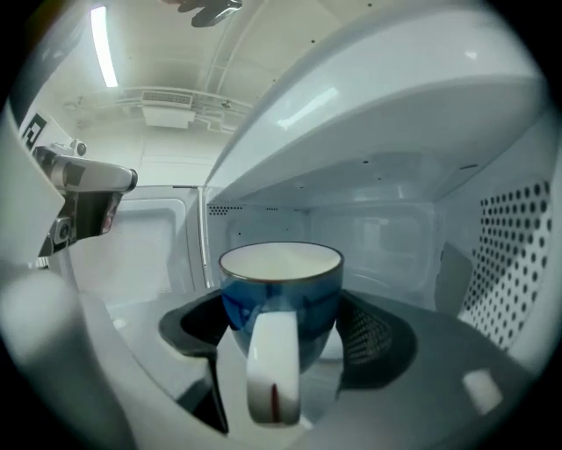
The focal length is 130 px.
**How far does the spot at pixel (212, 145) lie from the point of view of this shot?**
2.69 meters.

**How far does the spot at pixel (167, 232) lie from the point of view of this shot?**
0.19 meters.

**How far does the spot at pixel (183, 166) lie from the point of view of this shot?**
2.37 meters.

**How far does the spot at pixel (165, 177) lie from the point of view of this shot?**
2.18 meters.

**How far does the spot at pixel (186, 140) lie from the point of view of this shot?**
2.34 meters.

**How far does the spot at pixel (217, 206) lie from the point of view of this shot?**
0.23 meters.

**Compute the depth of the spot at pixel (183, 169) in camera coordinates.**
2.38 meters.

